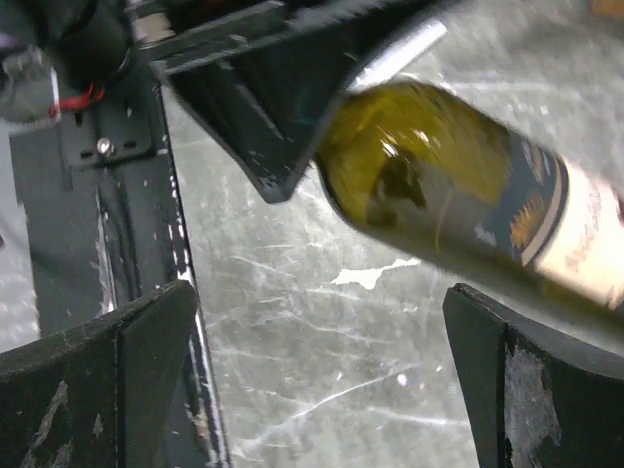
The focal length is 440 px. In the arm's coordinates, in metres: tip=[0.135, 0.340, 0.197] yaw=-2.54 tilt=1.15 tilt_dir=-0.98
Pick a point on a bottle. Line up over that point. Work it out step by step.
Bottle: pixel (524, 210)
Where the gripper would land: (326, 331)
Error right in the picture ≈ 0.084 m
Error up in the picture ≈ 0.037 m
Picture right, in the arm's axes = (cos(yaw), sin(yaw)) = (cos(-2.54), sin(-2.54)) = (-0.824, -0.566)
Picture up, in the arm's axes = (-sin(yaw), cos(yaw)) = (0.566, -0.824)
Move = error right * picture right + error up * picture up = 0.084 * (-0.824, -0.566) + 0.037 * (0.566, -0.824) = (-0.048, -0.078) m
Target = tip + move = (0.135, 0.340) + (-0.048, -0.078) = (0.087, 0.262) m
Distance to move = sqrt((-0.048)^2 + (-0.078)^2) = 0.092 m
Lined up before the move (within 0.02 m)? 0.092 >= 0.02, so no
